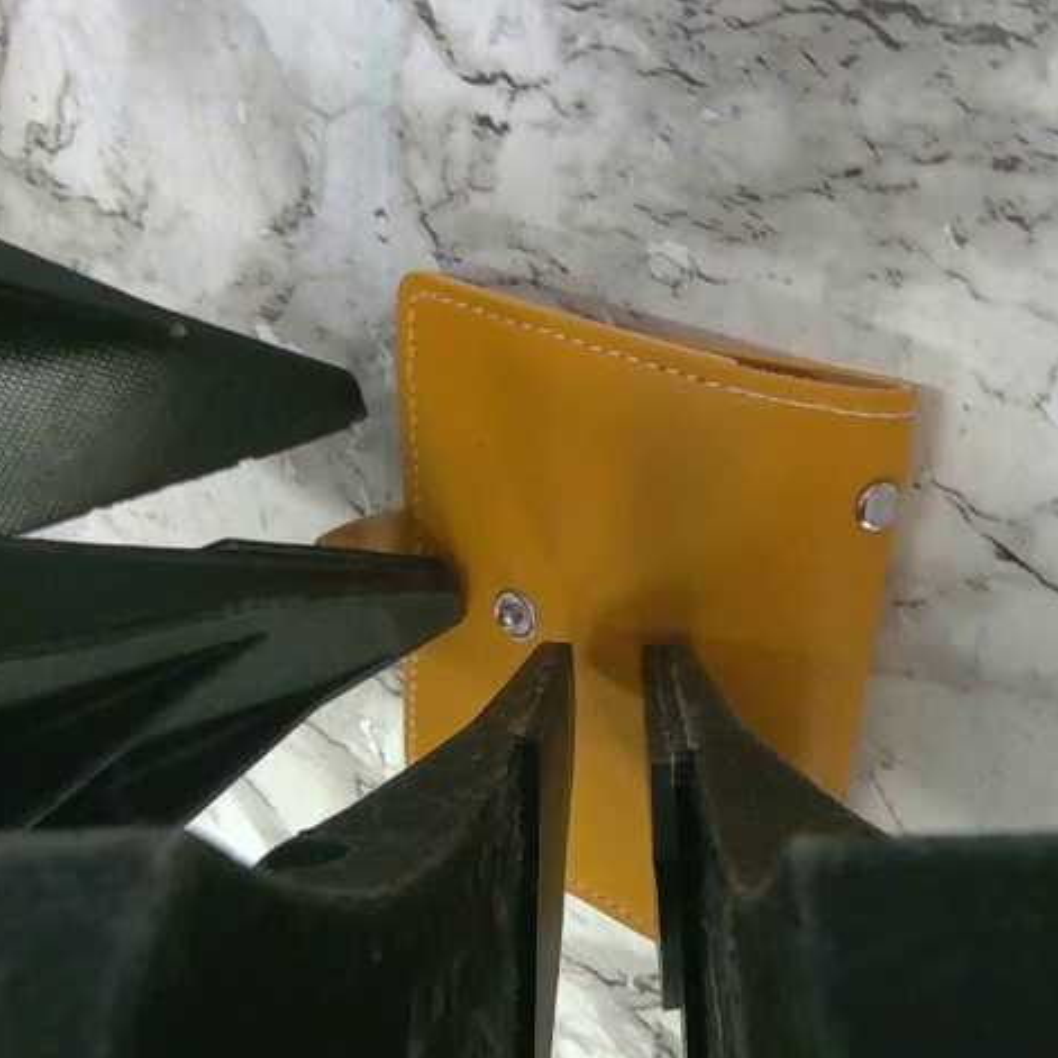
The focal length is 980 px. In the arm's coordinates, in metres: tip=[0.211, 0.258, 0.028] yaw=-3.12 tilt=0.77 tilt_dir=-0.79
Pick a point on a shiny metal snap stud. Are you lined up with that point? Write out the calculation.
Shiny metal snap stud: at (515, 616)
Spot straight below the gripper: (625, 656)
Gap right in the picture ≈ -0.021 m
Gap up in the picture ≈ 0.002 m
Picture right, in the arm's axes = (cos(yaw), sin(yaw)) = (cos(-3.12), sin(-3.12)) = (-1.000, -0.022)
Picture up, in the arm's axes = (-sin(yaw), cos(yaw)) = (0.022, -1.000)
Move = gap right × picture right + gap up × picture up = -0.021 × (-1.000, -0.022) + 0.002 × (0.022, -1.000) = (0.021, -0.002) m
Target = tip + move = (0.211, 0.258) + (0.021, -0.002) = (0.232, 0.256) m
Length of the move = √(0.021² + (-0.002)²) = 0.021 m
Lined up (within 0.02 m)? 0.021 ≥ 0.02, so no
